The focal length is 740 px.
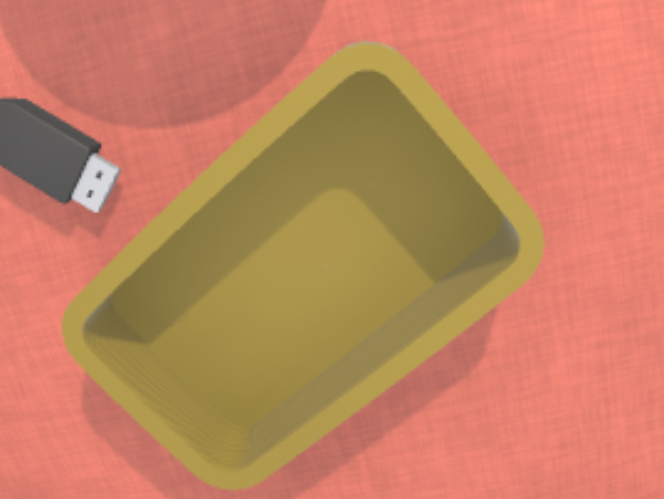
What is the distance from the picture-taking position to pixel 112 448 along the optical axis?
9.03 inches

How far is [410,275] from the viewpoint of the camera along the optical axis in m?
0.203

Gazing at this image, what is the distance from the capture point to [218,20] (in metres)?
0.188

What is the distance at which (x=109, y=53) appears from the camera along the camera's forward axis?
7.54 inches
